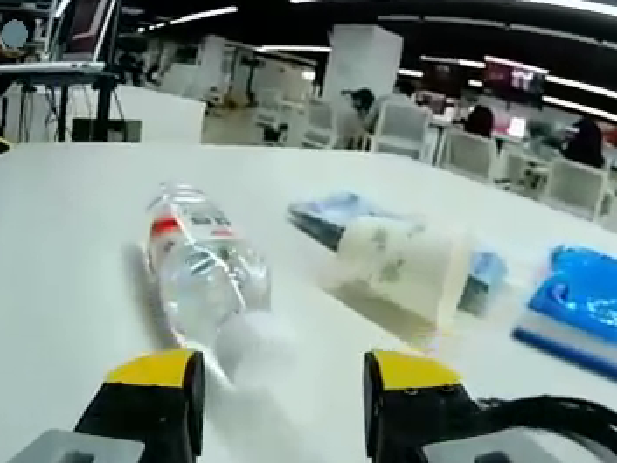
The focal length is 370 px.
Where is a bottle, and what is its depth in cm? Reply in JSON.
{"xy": [210, 275], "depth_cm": 17.3}
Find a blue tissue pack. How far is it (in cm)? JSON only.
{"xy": [579, 297], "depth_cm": 19.3}
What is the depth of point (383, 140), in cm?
284.3
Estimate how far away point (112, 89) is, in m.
0.83
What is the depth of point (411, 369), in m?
0.09
